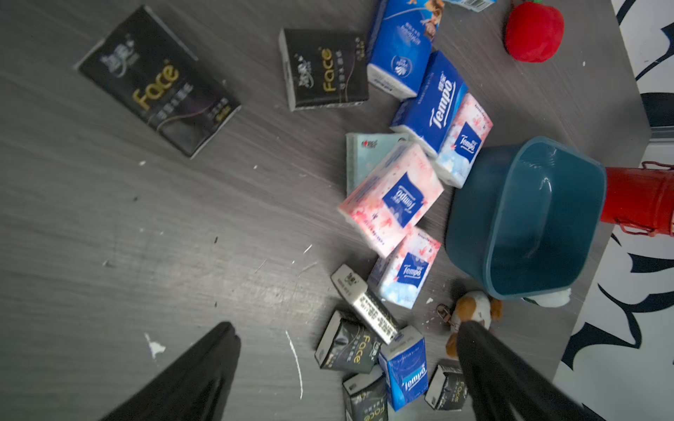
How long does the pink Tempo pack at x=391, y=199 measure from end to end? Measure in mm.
72
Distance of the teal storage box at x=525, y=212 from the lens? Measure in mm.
351
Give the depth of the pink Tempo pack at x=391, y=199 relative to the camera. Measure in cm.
17.1
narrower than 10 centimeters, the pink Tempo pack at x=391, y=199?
Yes.
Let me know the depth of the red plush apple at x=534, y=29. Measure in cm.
25.3
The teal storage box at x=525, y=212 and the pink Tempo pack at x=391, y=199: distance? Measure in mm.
297
